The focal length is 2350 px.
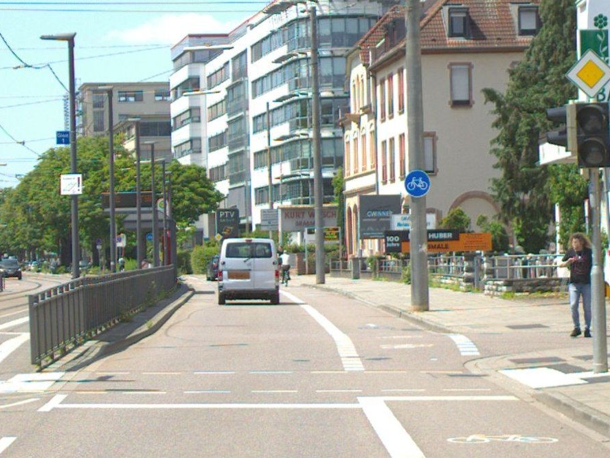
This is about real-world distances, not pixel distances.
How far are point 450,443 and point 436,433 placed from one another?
1039 millimetres

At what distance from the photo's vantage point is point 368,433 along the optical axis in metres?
20.6

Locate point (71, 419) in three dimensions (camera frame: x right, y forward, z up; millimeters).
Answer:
(-2197, 22100, -1782)

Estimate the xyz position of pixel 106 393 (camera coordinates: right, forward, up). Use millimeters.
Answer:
(-2233, 26472, -1838)

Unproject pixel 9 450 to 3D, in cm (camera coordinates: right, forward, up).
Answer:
(-235, 1869, -175)

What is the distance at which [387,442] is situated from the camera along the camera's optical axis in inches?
778

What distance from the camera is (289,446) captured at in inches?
763

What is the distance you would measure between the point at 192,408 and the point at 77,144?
1244 cm

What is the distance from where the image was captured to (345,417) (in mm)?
22870

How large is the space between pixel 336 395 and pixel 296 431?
5.14m

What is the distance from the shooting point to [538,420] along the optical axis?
73.4 feet

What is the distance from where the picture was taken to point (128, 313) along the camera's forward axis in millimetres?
41471

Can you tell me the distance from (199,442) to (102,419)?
2634mm

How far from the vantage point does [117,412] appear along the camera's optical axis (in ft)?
75.9

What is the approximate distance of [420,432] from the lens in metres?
20.8

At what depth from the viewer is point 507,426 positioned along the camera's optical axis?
21503 millimetres
